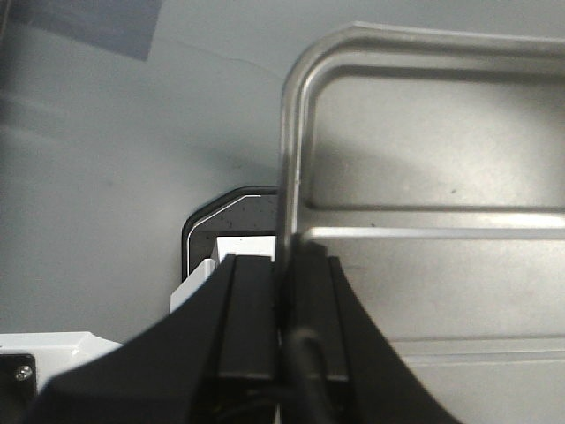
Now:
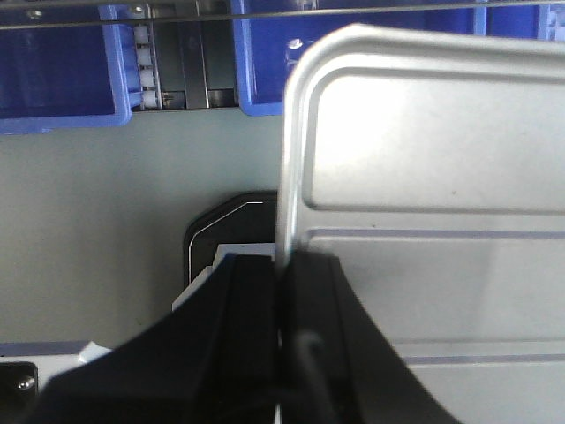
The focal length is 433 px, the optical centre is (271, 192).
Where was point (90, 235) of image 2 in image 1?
[86, 227]
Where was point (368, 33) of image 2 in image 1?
moved
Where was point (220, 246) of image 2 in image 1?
[219, 239]
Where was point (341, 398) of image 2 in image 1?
on the gripper
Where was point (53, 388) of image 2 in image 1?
on the gripper
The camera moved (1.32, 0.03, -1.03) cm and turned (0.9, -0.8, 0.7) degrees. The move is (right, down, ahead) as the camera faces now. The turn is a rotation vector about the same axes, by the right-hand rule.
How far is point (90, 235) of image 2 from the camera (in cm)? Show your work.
In image 1: (86, 227)
Lens distortion: small
Corrected for the turn = (86, 227) rotated by (-0.9, 0.8, -0.7) degrees = (93, 236)
Disparity in x = 93 − 90 = 3 px, too small to triangulate
Depth ≈ 103.6 cm
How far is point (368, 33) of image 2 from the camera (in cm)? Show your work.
In image 1: it moved, so can't triangulate
Depth ≈ 12.3 cm
